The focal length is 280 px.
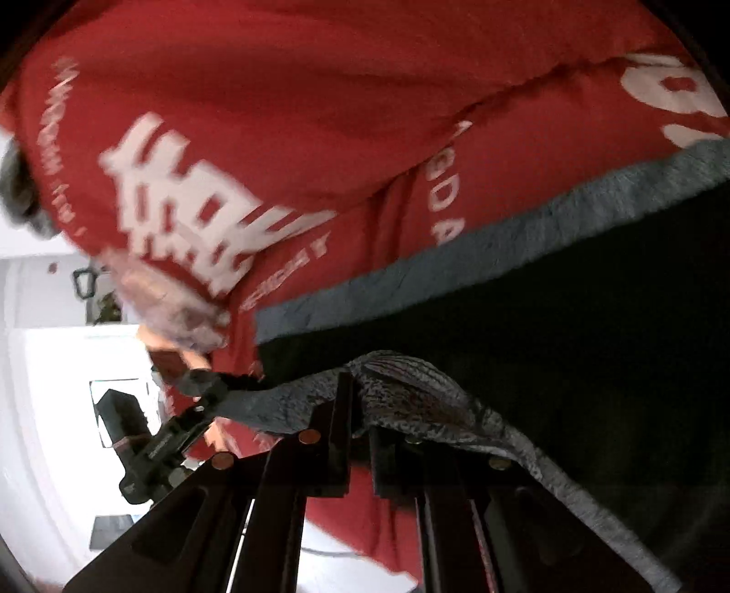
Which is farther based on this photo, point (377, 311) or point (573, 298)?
point (377, 311)

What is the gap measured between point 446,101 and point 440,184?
0.238ft

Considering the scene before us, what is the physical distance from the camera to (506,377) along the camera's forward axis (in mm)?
134

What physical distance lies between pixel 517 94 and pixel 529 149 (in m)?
0.059

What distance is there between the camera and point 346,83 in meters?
0.148

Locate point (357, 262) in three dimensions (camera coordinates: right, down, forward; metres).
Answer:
(-0.001, -0.051, 0.291)

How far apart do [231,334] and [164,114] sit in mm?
460

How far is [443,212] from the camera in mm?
208

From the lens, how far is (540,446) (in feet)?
0.364

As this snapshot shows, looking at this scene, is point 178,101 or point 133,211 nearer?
point 178,101

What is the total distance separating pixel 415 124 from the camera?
0.626ft

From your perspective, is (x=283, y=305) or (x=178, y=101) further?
(x=283, y=305)

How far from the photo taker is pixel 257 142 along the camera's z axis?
199 millimetres

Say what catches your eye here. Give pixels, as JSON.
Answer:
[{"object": "pants", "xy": [411, 402]}]

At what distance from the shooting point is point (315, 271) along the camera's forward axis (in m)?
0.335

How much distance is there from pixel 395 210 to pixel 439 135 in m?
0.086

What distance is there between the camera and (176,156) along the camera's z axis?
0.217 metres

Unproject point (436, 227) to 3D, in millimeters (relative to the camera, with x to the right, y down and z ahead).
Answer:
(63, -66, 212)
